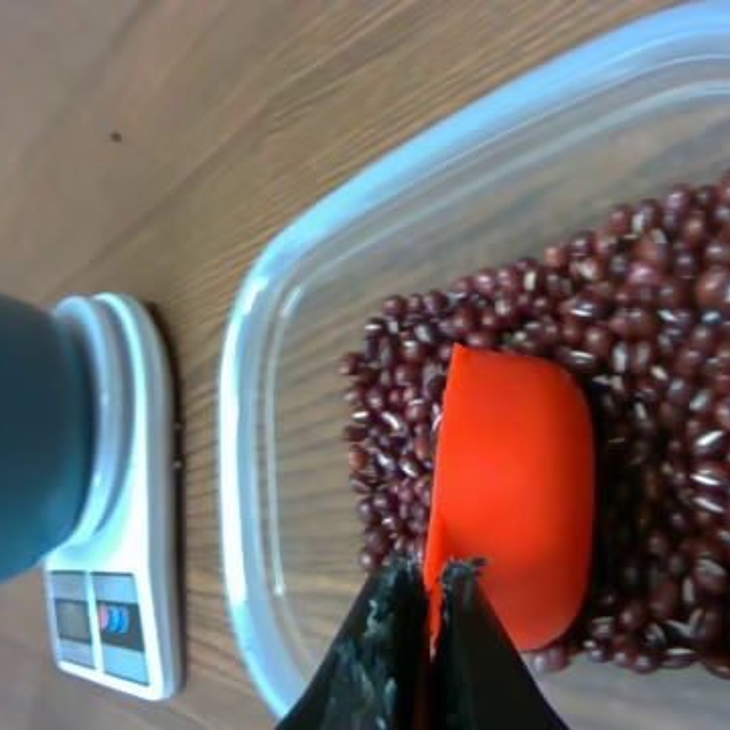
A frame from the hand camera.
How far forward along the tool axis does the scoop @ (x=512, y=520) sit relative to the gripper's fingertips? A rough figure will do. 0.02 m.
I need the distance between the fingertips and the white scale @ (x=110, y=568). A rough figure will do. 0.31 m.
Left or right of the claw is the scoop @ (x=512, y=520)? Right.
